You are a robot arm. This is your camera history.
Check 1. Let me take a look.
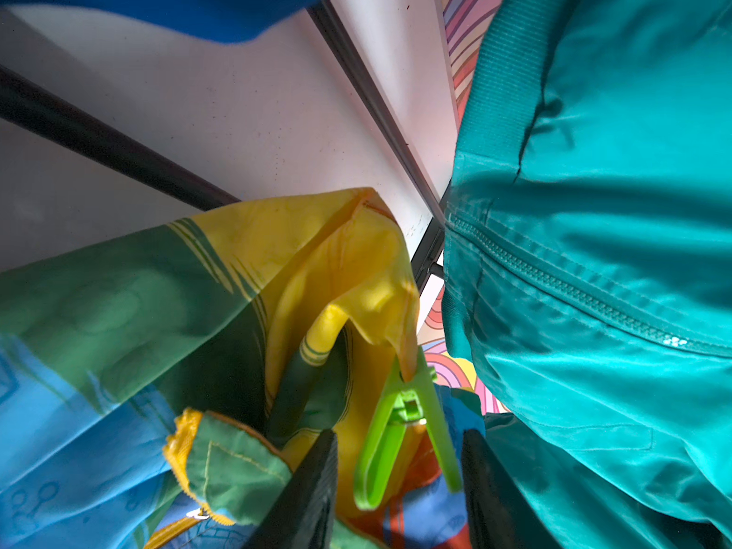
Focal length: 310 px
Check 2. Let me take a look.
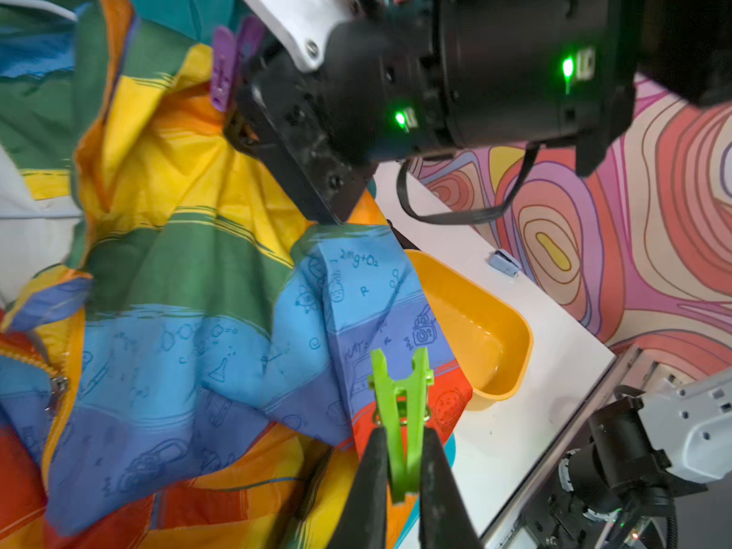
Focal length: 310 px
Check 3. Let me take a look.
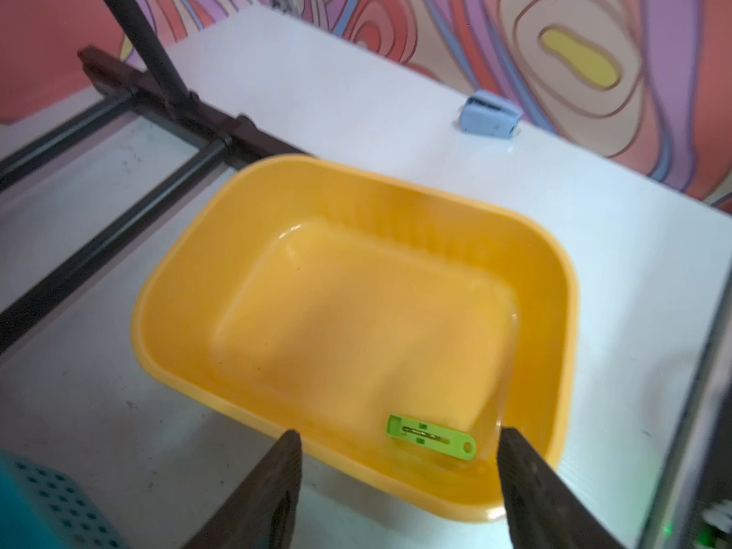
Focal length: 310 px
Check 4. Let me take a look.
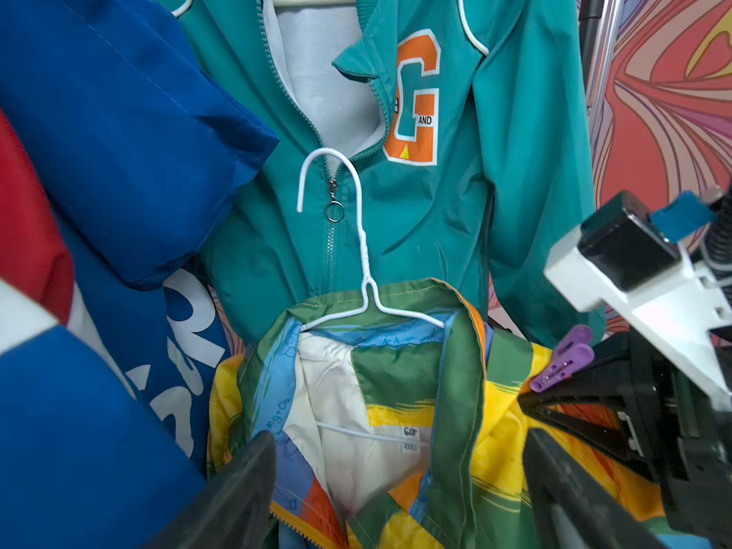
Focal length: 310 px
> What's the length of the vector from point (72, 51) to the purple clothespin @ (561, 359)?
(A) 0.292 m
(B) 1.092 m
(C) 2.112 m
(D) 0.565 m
A
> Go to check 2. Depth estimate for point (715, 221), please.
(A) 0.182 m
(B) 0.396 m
B
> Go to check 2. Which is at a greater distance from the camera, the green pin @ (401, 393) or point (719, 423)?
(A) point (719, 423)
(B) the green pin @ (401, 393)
A
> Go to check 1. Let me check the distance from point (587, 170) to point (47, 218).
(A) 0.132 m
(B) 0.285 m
B
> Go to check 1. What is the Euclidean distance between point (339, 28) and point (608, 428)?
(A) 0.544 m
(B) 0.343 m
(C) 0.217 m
B
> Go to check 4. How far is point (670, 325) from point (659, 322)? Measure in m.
0.005 m
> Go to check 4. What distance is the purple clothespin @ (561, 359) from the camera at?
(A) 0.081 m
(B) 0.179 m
B
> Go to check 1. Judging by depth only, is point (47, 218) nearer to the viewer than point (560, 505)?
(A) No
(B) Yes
B
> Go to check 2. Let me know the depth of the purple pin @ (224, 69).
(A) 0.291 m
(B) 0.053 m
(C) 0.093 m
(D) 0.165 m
D
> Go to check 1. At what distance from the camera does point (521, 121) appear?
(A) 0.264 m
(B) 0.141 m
B
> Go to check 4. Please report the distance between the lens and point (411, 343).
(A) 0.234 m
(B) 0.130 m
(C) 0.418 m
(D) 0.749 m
A
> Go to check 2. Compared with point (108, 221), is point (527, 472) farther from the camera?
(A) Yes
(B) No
A
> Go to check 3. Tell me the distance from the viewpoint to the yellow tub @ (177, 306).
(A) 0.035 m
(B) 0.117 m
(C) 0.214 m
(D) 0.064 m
C
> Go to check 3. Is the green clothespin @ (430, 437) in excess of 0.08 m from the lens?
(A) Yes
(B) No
A
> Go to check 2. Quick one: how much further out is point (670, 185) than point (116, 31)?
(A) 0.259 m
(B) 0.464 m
A
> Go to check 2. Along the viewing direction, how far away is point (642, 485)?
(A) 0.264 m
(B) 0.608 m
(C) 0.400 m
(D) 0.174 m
A
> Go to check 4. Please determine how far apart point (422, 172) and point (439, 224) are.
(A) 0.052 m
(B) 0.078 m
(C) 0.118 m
A
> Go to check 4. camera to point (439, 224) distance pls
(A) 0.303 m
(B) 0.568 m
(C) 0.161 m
A
